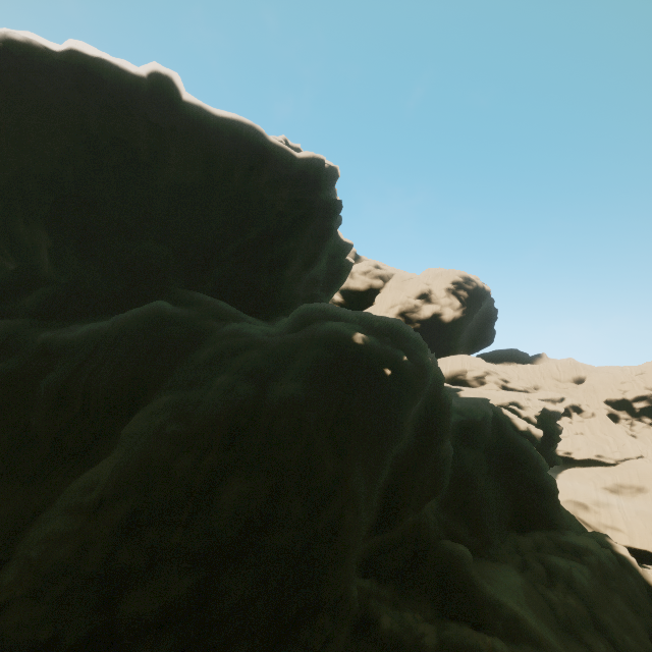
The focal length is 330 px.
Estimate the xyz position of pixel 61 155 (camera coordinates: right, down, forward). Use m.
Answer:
(-17.89, -11.55, 22.06)

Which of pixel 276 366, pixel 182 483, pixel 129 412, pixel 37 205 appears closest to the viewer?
pixel 182 483

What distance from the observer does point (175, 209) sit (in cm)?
2703

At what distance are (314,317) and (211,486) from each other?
1121 centimetres

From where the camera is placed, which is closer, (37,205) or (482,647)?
(482,647)

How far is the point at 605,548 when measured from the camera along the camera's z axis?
2445cm

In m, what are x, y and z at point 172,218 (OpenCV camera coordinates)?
(-12.70, -8.90, 27.00)

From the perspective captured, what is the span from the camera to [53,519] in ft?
40.8

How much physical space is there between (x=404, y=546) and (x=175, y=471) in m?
14.3

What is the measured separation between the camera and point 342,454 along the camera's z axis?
12.8 meters

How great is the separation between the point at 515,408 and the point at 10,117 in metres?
49.1

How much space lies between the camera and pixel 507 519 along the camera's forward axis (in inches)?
991

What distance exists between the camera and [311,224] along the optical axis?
114ft

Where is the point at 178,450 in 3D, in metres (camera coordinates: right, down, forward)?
(-5.82, 4.93, 12.88)

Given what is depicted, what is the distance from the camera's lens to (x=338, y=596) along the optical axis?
39.9ft

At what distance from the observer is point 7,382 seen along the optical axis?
18.2 metres

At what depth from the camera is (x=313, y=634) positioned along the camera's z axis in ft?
37.5

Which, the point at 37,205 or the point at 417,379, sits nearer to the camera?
the point at 417,379

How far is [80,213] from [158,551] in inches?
884

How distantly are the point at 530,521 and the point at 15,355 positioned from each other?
38.0 metres

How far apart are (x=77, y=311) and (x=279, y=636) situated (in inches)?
931

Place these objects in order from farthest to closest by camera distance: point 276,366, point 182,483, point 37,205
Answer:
point 37,205 > point 276,366 > point 182,483

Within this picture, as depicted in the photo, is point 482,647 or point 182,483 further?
point 482,647
